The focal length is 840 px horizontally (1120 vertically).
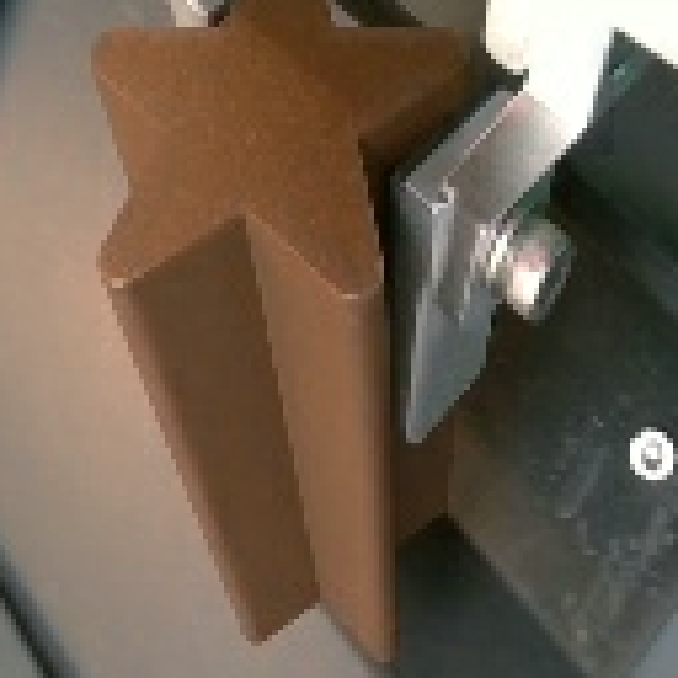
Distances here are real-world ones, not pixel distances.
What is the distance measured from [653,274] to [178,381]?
3.71 inches

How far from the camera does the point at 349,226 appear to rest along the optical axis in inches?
4.32

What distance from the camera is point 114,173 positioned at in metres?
0.305

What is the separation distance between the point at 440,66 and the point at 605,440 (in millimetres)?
114

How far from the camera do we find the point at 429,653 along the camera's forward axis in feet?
0.705

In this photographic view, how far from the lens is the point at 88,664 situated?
1.024 ft

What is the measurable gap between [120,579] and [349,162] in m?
0.222

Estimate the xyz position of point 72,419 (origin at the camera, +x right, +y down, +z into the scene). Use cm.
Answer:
(-10.3, 2.3, 31.5)

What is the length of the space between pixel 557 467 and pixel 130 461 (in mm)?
156

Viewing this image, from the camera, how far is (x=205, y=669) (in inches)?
11.22

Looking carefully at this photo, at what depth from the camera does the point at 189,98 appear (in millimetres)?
126

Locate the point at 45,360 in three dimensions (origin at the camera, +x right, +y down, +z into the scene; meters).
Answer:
(-0.115, 0.006, 0.322)

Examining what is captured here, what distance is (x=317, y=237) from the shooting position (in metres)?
0.109

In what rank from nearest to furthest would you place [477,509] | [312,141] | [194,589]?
[312,141] → [477,509] → [194,589]

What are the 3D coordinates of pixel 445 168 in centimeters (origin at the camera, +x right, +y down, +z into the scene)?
(1.3, -1.6, 10.9)

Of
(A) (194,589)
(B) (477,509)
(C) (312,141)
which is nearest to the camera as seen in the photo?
(C) (312,141)

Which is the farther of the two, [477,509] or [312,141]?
[477,509]

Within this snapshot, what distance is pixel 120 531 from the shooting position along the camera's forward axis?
11.97 inches

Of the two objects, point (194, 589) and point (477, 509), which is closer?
point (477, 509)

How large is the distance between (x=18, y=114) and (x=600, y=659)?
0.259 metres

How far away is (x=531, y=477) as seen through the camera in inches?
8.84

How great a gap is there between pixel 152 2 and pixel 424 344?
0.210m
